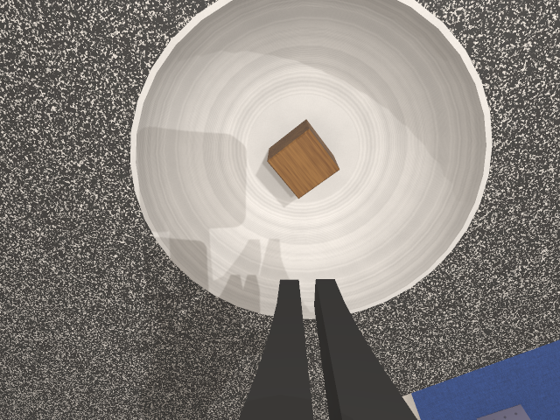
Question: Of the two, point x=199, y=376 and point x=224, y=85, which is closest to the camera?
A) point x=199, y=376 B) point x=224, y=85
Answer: B

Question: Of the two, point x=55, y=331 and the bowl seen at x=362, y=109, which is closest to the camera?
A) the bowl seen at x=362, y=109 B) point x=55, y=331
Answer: A

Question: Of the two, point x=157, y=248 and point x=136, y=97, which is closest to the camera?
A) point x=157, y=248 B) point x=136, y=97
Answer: B

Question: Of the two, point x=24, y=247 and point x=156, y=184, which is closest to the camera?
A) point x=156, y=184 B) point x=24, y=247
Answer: A

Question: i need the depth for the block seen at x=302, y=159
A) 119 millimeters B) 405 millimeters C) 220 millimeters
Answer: C

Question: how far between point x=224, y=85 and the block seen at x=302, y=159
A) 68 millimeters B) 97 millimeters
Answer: A

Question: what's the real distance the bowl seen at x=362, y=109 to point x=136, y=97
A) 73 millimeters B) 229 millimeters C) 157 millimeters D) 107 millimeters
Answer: C

